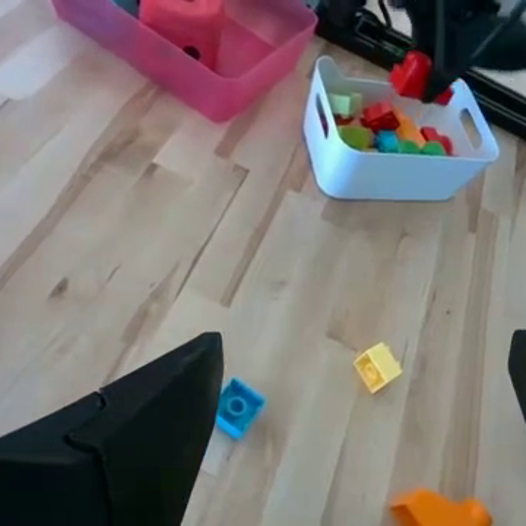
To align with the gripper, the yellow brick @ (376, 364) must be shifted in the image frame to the left.
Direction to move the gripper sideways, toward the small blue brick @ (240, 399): left.
